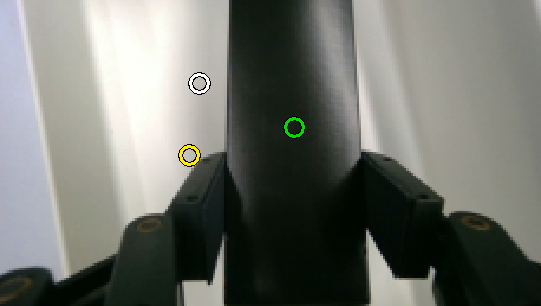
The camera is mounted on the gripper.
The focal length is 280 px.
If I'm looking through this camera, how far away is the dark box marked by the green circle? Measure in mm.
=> 95 millimetres
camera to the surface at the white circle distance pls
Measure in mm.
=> 164 millimetres
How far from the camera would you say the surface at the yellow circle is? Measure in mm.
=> 160 millimetres
